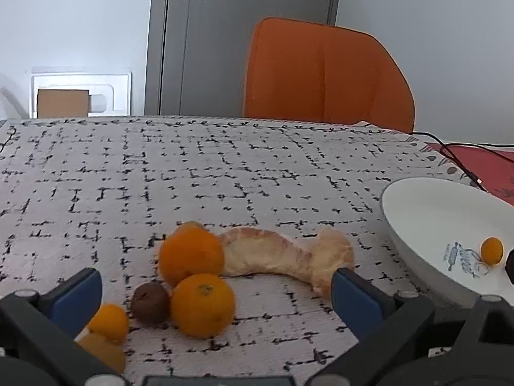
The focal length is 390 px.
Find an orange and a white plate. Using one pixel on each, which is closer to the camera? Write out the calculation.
Orange: at (203, 303), depth ≈ 20.6 cm
White plate: at (438, 222), depth ≈ 34.1 cm
Compare the depths: 20.6 < 34.1
Closer: orange
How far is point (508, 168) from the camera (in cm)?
58.0
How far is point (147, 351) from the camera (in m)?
0.200
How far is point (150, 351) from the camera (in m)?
0.200
